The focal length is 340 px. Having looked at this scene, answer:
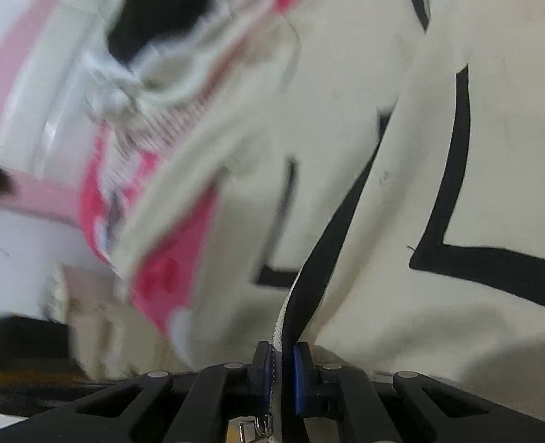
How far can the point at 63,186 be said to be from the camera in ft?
3.514

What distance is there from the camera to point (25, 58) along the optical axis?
35.57 inches

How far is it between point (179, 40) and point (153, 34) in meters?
0.062

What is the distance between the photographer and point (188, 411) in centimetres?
6.4

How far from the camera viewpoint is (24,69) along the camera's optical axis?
913mm

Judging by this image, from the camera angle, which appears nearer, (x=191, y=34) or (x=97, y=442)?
(x=97, y=442)

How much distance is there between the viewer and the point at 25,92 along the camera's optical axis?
93.4 centimetres

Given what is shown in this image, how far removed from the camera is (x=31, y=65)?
3.019 feet

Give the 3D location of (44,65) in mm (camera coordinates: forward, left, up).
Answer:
(942, 792, 576)

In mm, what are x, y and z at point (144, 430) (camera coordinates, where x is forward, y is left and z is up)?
(59, 27, -42)

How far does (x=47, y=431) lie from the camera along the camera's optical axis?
48mm

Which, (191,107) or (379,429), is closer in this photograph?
(379,429)

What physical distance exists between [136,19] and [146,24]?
4.8 cm

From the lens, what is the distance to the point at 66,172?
1.065m

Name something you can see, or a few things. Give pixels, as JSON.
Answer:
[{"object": "cream jacket", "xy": [496, 157]}]

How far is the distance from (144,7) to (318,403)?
630 millimetres

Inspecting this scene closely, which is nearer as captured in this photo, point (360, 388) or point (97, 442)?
point (97, 442)

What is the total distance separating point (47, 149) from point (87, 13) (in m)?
0.514
